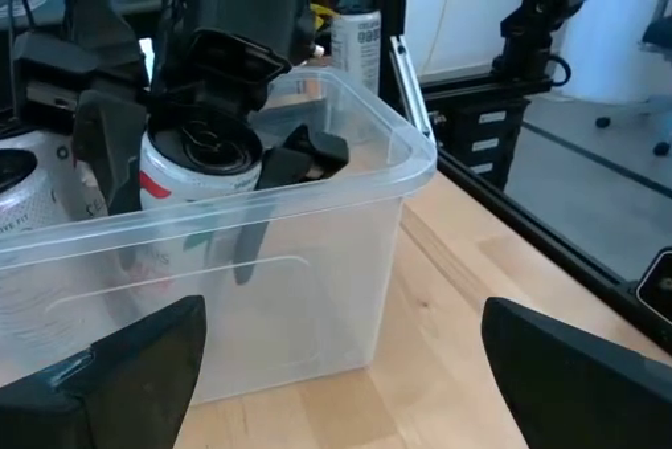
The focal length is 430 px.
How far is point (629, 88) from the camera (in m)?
2.332
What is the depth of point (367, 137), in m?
0.239
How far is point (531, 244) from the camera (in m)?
0.373
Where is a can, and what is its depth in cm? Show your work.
Position in the image: (357, 27)
Opposite edges: (332, 51), (380, 51)
Size in pixels = 380 - 332 = 48 px
Actual size ≈ 5.8 cm
Distance = focal length * actual size / size in pixels = 430 * 5.8 / 48 = 52.0 cm
